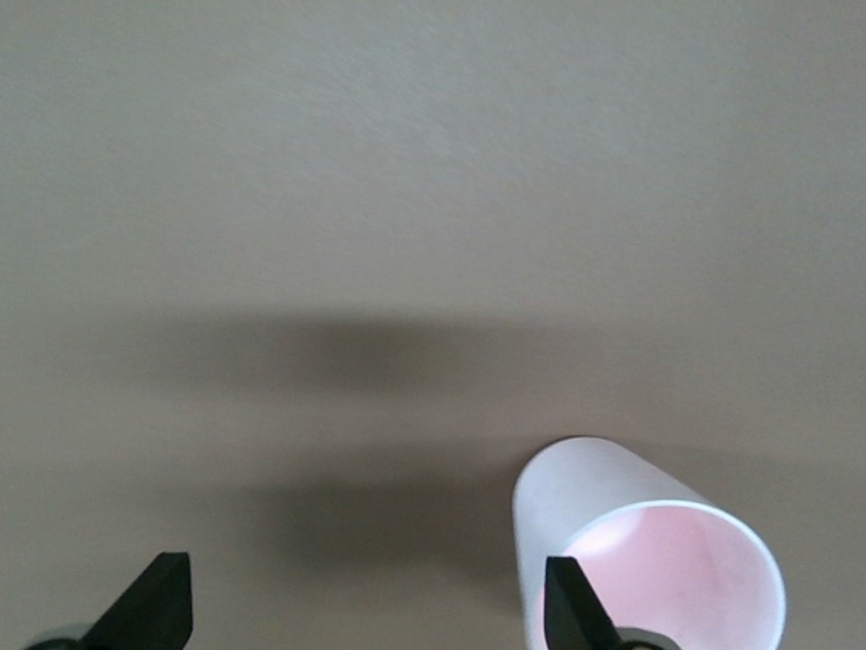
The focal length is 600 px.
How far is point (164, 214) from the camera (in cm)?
22.8
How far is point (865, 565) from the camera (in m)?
0.267
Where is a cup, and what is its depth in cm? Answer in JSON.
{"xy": [676, 568], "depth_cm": 22.9}
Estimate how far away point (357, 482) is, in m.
0.253
